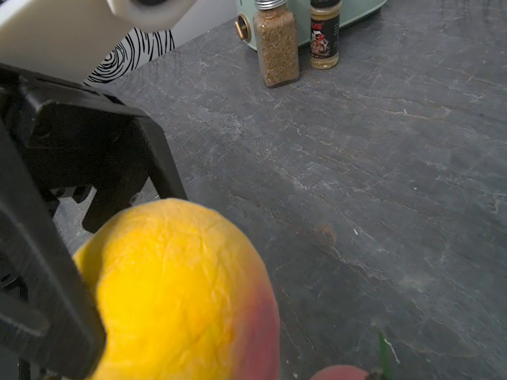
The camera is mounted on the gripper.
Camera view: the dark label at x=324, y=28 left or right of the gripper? right
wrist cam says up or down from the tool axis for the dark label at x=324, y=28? up
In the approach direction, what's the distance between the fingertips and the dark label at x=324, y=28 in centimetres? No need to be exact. 39
